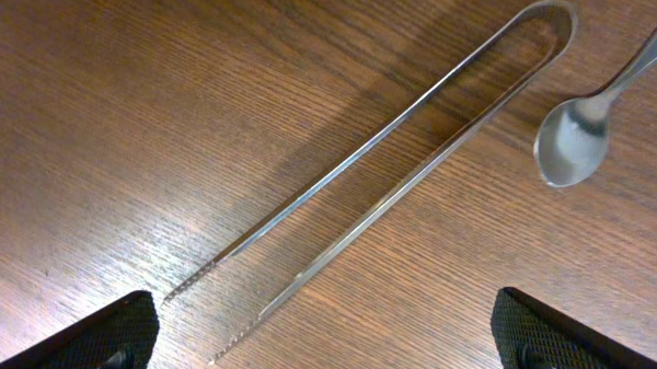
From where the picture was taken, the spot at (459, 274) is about one hundred sixty-seven millimetres away.
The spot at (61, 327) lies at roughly two hundred thirty-three millimetres from the camera.
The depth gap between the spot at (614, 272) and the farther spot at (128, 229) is fifty-five millimetres.
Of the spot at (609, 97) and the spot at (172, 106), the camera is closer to the spot at (609, 97).
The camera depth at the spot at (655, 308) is one hundred fifty-one millimetres.
